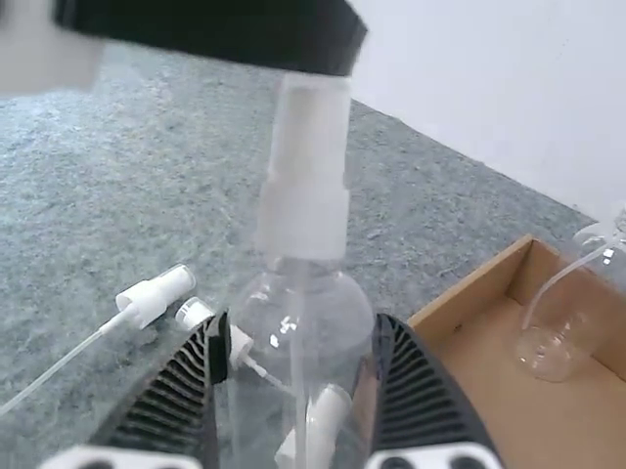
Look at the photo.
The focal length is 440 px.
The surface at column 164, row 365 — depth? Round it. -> 0.10 metres
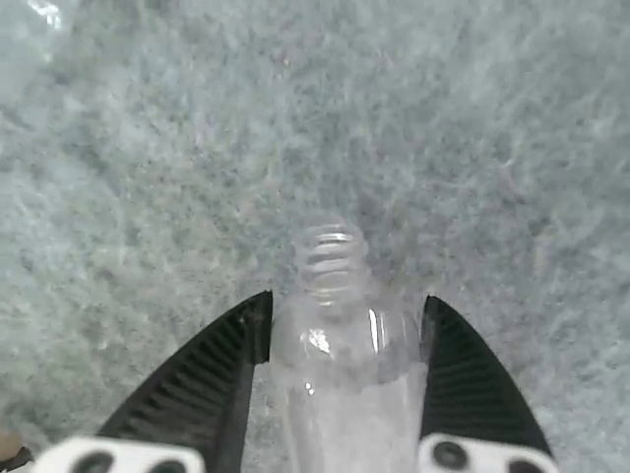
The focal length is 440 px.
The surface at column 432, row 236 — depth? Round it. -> 0.13 metres
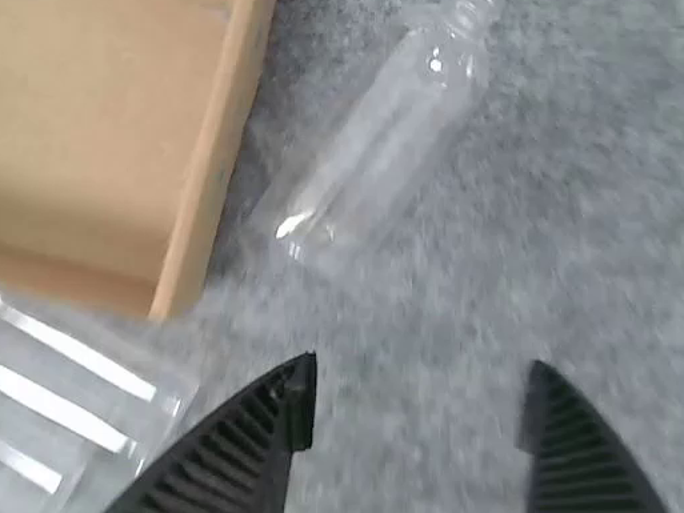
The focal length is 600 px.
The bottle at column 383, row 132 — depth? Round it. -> 0.24 metres
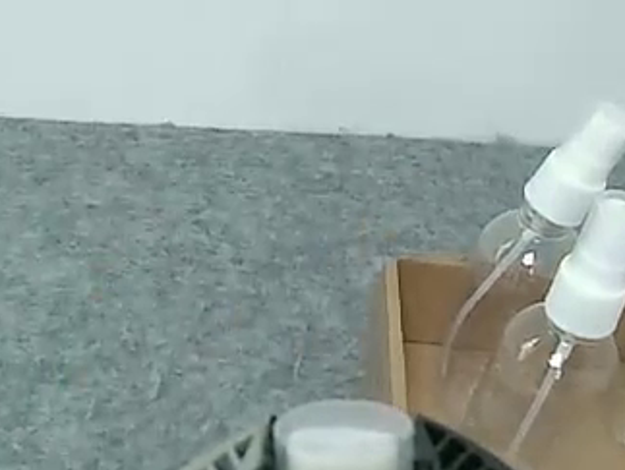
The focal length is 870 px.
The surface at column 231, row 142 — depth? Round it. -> 0.60 metres
